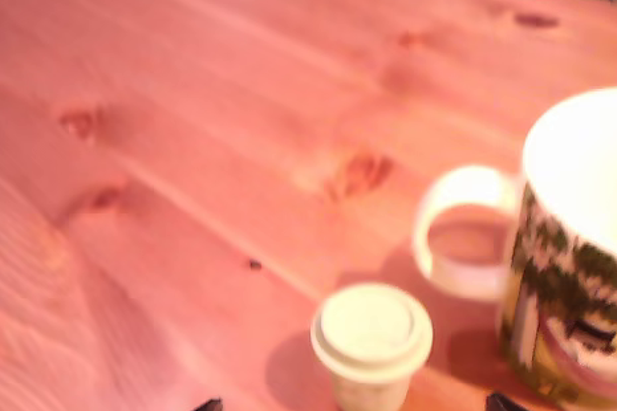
The coffee capsule at pixel [370, 349] width? Answer in a sentence.
=> It measures about 35 mm.
Estimate the camera's range to the coffee cup at pixel [589, 298]. Answer in a sentence.
=> The coffee cup at pixel [589, 298] sits about 161 mm away.
between the coffee capsule at pixel [370, 349] and the desk at pixel [165, 159] which is further from camera
Tell me briefly.
=> The desk, by depth.
